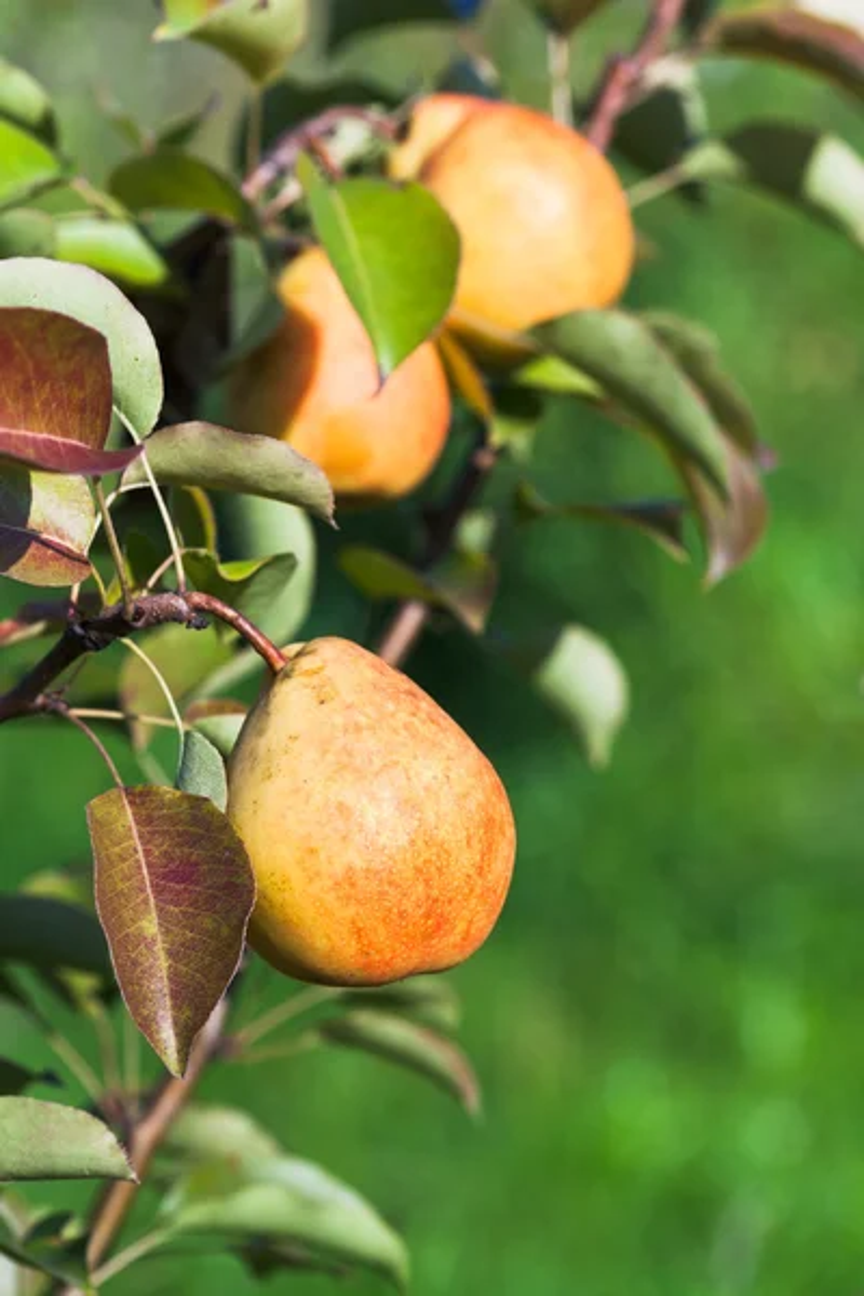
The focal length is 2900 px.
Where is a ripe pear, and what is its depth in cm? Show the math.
Pixel: (363, 824)
Endpoints: (312, 642), (411, 975)
Apparent size = √((411 − 312)² + (975 − 642)²) = 347 px
Physical size ≈ 8.3 cm
Depth = focal length × physical size / apparent size = 2900 × 8.3 / 347 = 69.4 cm
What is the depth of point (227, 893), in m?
0.674
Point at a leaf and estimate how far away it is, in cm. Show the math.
Pixel: (169, 908)
Endpoints: (156, 787), (184, 1068)
Apparent size = √((184 − 156)² + (1068 − 787)²) = 282 px
Physical size ≈ 6.6 cm
Depth = focal length × physical size / apparent size = 2900 × 6.6 / 282 = 67.9 cm
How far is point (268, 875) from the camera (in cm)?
69.2
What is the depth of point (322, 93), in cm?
100.3
